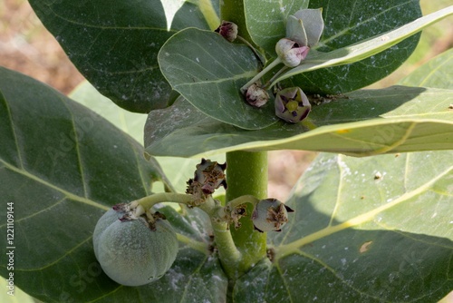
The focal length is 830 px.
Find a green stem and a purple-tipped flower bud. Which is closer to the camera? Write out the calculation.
Green stem: pixel (246, 185), depth ≈ 45.4 cm
Purple-tipped flower bud: pixel (270, 215), depth ≈ 39.1 cm
Depths: 39.1 < 45.4
Answer: purple-tipped flower bud
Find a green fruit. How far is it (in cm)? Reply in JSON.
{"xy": [134, 249], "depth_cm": 40.1}
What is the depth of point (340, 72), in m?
0.40
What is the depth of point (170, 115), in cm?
41.1
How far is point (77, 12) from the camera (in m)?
0.44
